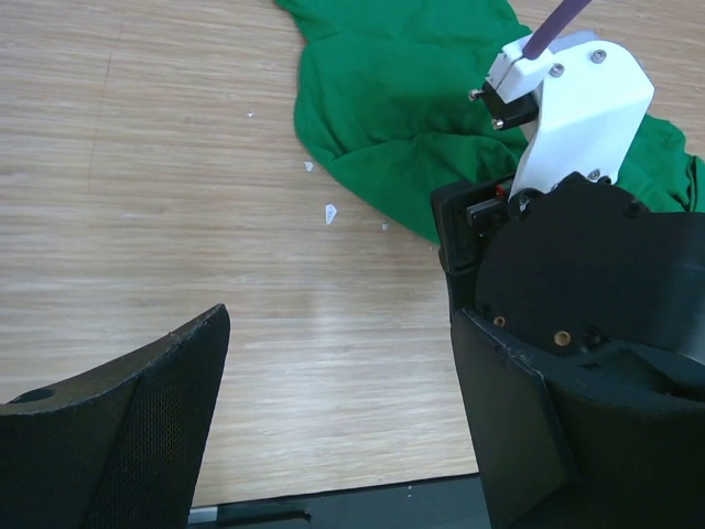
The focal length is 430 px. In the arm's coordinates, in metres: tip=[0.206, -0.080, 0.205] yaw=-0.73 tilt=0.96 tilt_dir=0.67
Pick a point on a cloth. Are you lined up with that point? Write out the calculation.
Cloth: pixel (386, 116)
Spot straight below the gripper: (286, 305)
Offset right in the picture ≈ 0.079 m
Offset up in the picture ≈ 0.155 m
Picture right, in the arm's axes = (cos(yaw), sin(yaw)) = (cos(-0.73), sin(-0.73)) = (0.745, -0.667)
Picture up, in the arm's axes = (-sin(yaw), cos(yaw)) = (0.667, 0.745)
Move = offset right * picture right + offset up * picture up = 0.079 * (0.745, -0.667) + 0.155 * (0.667, 0.745) = (0.162, 0.063) m
Goal = tip + move = (0.206, -0.080) + (0.162, 0.063) = (0.368, -0.017) m
Distance to move = sqrt(0.162^2 + 0.063^2) = 0.174 m
Lined up (within 0.02 m)? 0.174 >= 0.02, so no
